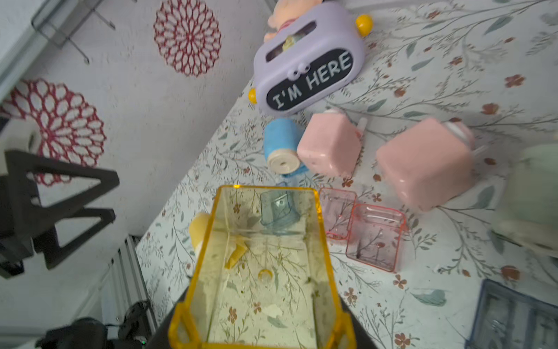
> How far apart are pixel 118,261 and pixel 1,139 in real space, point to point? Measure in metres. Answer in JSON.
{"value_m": 0.481}
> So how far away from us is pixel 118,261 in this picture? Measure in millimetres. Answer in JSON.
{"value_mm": 586}
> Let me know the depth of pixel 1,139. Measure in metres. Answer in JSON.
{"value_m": 0.202}
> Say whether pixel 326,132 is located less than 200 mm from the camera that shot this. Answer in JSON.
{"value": false}
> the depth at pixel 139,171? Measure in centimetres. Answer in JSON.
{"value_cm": 58.2}
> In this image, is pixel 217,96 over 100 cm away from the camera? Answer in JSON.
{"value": false}
